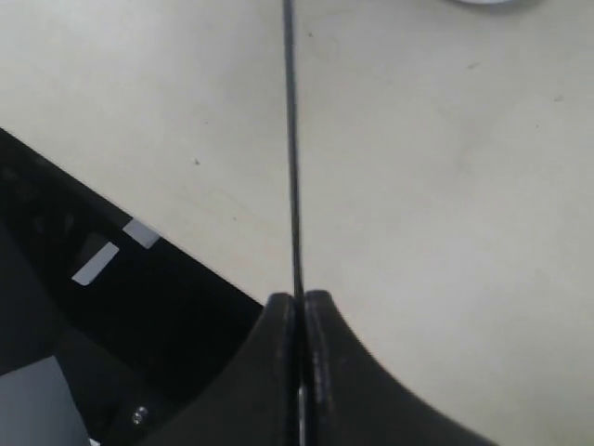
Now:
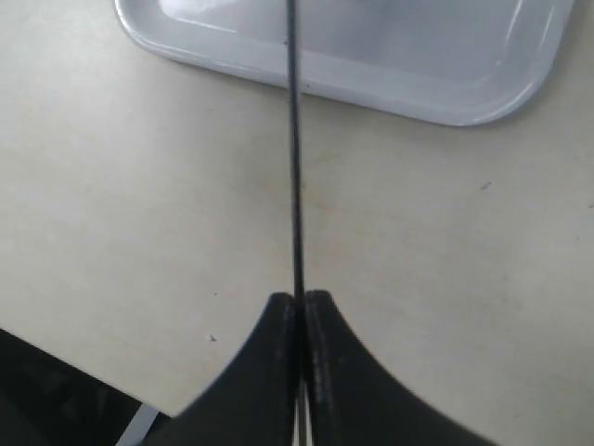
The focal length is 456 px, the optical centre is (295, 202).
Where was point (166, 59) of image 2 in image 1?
out of view
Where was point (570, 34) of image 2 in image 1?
out of view
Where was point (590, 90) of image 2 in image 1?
out of view
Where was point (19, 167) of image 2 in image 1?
out of view
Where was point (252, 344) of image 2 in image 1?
on the gripper
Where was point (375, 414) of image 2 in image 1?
on the gripper
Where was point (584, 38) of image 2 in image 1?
out of view
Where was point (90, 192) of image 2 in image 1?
out of view
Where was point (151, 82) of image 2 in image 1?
out of view
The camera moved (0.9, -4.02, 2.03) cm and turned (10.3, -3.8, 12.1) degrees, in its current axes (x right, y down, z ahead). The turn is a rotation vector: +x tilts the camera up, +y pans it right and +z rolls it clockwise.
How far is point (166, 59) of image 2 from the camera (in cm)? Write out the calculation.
In image 1: out of view, so can't triangulate
Depth by eye ≈ 22.6 cm
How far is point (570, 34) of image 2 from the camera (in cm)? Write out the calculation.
In image 1: out of view, so can't triangulate
Depth by eye ≈ 18.0 cm
